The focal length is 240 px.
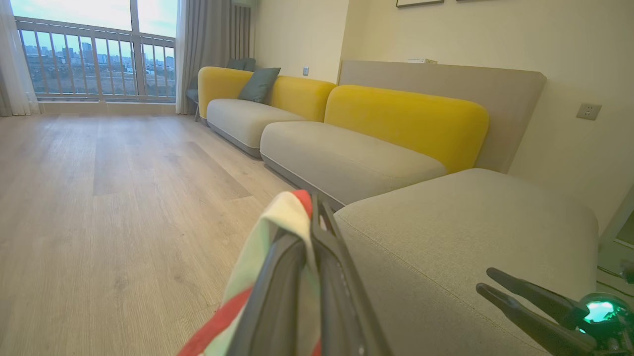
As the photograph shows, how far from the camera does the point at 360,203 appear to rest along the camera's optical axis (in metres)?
0.710

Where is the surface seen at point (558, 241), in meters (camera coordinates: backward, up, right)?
(-0.608, -0.187, 0.649)

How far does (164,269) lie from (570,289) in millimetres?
1114

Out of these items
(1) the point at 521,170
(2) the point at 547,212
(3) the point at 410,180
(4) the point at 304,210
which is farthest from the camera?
(1) the point at 521,170

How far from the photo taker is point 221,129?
7.970ft

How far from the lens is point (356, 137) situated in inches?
61.46

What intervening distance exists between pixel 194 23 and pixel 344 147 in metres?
3.076

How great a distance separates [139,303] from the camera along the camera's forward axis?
70.1 cm

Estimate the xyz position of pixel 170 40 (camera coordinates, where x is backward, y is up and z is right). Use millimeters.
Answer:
(-3233, 1785, -1956)

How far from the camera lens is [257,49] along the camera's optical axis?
11.671 feet

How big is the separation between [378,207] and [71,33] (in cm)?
386.9

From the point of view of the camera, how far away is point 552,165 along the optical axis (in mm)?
1383

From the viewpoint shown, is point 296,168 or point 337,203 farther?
point 296,168

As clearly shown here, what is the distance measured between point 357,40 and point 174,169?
81.42 inches

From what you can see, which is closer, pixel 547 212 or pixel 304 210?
pixel 304 210

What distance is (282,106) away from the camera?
8.577 feet

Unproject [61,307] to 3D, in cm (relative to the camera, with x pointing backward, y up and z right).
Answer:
(-64.2, -38.8, -71.7)

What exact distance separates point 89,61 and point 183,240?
3.213m

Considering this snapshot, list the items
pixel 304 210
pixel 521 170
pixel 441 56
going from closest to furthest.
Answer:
pixel 304 210, pixel 521 170, pixel 441 56

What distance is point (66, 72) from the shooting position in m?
2.654

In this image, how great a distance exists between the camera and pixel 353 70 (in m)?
2.233

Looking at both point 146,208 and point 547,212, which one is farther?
point 146,208

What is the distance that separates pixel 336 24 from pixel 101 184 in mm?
2312
